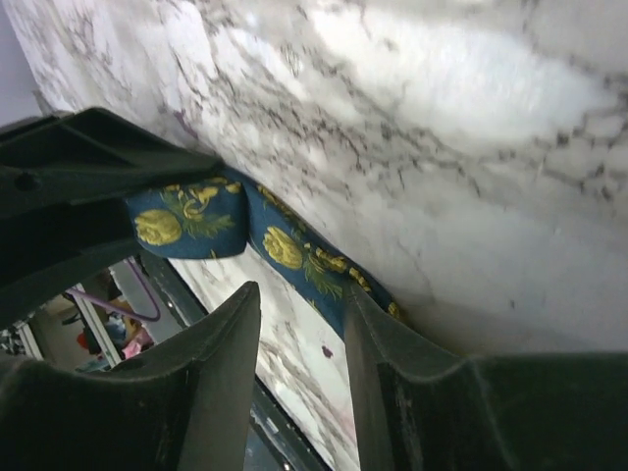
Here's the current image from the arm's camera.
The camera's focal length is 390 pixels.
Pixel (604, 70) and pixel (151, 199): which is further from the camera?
Pixel (151, 199)

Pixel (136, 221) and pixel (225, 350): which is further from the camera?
Pixel (136, 221)

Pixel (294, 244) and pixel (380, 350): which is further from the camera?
Pixel (294, 244)

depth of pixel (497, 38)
Roughly 7.6 centimetres

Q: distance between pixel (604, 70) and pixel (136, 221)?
Roughly 17.8 centimetres

